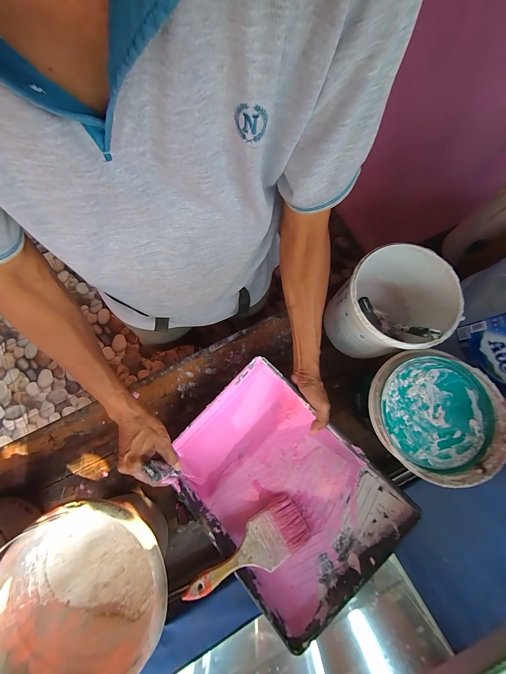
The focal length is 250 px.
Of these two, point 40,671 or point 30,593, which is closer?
point 40,671

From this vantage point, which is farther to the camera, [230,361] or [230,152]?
[230,361]

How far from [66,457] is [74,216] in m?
0.54

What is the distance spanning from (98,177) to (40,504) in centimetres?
64.8

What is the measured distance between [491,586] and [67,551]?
769 mm

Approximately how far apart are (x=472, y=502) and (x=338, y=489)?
0.984 feet

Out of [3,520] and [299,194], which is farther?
[3,520]

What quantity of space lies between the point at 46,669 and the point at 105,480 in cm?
24.4

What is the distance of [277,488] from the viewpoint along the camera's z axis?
456 mm

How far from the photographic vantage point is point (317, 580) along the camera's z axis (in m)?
0.41

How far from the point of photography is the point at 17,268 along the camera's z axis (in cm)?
28.8

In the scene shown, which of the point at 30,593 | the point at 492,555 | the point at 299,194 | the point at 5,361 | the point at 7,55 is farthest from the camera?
the point at 5,361

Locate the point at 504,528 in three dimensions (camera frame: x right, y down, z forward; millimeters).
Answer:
(487, 372, 487)

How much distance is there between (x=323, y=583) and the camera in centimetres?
40.2

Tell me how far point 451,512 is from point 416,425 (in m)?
0.29

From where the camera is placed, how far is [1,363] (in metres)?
1.33

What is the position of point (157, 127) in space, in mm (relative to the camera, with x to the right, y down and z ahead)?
(-68, -149, 178)

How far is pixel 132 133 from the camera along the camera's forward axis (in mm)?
177

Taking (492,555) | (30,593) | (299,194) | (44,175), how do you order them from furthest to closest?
1. (492,555)
2. (30,593)
3. (299,194)
4. (44,175)

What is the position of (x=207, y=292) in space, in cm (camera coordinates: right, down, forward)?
(-6.5, -6.4, 36.0)

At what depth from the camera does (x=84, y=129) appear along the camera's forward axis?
0.17 metres

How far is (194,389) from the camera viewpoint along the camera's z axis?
0.57m

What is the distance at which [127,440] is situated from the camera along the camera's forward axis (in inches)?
14.25
